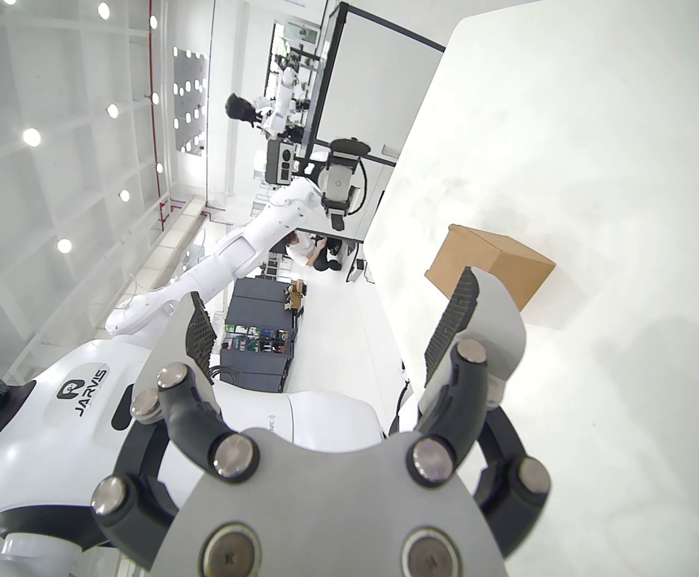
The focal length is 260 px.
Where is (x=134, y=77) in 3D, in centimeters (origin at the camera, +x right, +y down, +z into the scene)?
(-371.5, -390.2, 468.5)

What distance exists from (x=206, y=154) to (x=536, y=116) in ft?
23.608

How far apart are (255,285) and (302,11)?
566.6cm

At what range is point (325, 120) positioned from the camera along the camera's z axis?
2.775 feet

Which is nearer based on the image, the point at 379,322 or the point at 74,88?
the point at 379,322

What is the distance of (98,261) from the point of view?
15.609 ft

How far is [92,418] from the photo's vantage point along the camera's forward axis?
0.348 m

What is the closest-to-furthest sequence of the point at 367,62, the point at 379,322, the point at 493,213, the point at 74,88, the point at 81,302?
the point at 493,213 < the point at 367,62 < the point at 379,322 < the point at 74,88 < the point at 81,302

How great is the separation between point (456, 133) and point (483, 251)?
1.075 ft

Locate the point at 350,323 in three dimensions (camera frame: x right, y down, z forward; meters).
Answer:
(0.205, 0.477, 2.953)

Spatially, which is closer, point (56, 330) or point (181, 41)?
point (56, 330)

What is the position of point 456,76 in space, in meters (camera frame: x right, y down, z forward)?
(0.252, -0.412, 0.489)

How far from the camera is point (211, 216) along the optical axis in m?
6.471

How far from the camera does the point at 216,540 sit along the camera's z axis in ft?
0.152

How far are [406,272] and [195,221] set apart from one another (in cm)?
685.1

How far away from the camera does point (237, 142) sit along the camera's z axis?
5.833 m

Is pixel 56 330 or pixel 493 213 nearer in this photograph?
pixel 493 213

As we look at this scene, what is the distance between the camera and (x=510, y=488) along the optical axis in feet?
0.204

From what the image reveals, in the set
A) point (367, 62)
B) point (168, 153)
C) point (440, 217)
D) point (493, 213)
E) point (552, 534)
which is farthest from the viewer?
point (168, 153)

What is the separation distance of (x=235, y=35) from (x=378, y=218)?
6.843 m

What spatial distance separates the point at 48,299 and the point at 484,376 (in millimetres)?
5882

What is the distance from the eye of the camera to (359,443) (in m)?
0.483

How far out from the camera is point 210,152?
610.9 cm
